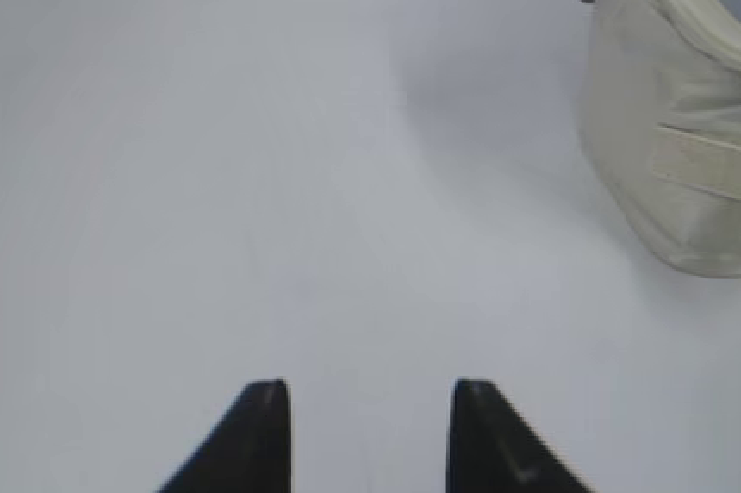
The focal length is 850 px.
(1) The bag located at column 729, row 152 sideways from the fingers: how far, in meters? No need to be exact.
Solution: 0.17 m right
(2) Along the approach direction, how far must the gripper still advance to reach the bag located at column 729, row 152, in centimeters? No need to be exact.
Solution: 28 cm
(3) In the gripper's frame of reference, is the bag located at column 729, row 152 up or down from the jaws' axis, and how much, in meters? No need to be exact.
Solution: 0.04 m down
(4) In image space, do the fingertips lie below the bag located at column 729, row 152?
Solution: yes
